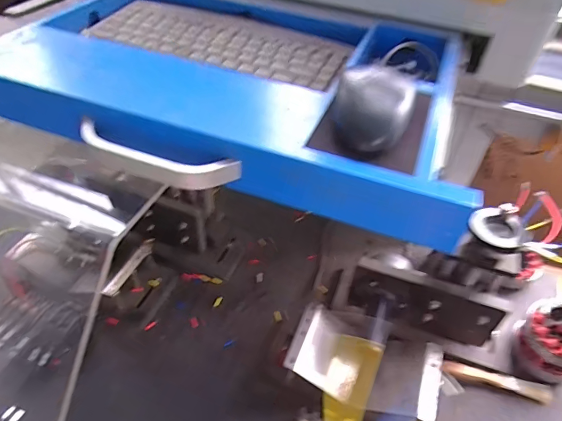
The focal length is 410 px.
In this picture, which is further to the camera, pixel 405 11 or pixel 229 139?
pixel 405 11

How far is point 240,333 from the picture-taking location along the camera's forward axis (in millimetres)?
580

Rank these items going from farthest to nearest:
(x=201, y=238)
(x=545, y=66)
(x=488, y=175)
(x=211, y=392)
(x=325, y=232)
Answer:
(x=488, y=175) → (x=545, y=66) → (x=325, y=232) → (x=201, y=238) → (x=211, y=392)

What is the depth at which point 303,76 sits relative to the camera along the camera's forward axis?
41.5 cm

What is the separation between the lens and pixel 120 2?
498 mm

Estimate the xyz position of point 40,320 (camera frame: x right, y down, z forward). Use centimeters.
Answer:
(-31.9, 14.7, 54.3)

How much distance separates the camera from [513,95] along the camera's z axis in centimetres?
53.6

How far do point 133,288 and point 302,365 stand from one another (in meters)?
0.282

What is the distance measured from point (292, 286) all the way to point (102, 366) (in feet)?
0.947

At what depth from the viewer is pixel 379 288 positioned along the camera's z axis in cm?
53.7

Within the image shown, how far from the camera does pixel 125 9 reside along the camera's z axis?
496mm

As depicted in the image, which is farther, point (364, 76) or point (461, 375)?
point (461, 375)

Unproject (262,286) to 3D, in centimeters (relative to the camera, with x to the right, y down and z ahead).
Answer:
(-2.8, 12.1, 64.1)

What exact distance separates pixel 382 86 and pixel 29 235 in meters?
0.531

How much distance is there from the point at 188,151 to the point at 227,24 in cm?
20.2

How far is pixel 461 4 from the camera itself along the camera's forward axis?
0.458 m

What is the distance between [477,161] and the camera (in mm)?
602

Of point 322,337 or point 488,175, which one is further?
point 488,175

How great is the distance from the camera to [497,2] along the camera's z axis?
441mm

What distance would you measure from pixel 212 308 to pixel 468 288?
0.358m

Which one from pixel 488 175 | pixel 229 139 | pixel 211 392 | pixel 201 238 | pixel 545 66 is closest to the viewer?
pixel 229 139

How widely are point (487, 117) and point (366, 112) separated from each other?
35.7 cm

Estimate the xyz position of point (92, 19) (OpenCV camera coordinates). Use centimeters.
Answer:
(-21.3, -21.4, 47.1)
